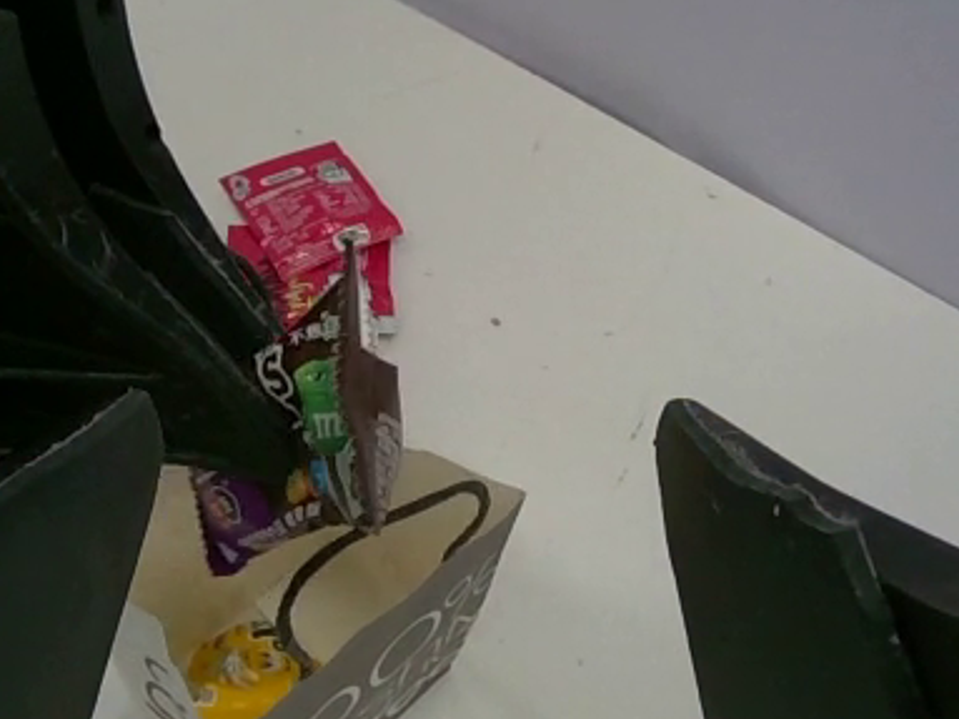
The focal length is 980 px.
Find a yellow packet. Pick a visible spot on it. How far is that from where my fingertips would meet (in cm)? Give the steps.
Where the fingertips would meet: pixel (407, 419), depth ~ 14.9 cm
Yellow packet: pixel (241, 677), depth ~ 29.6 cm
Forward = object depth - fingertip depth = 29.6 - 14.9 = 14.7 cm
Right of the fingertips ~ -5.6 cm
Down from the fingertips ~ 9.4 cm
Straight-line distance = sqrt(forward**2 + right**2 + down**2) = sqrt(14.7**2 + (-5.6)**2 + 9.4**2) = 18.3 cm
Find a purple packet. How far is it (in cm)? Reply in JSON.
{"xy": [241, 504], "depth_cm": 24.6}
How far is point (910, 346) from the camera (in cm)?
66.9
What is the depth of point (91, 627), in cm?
12.1
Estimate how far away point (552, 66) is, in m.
0.774
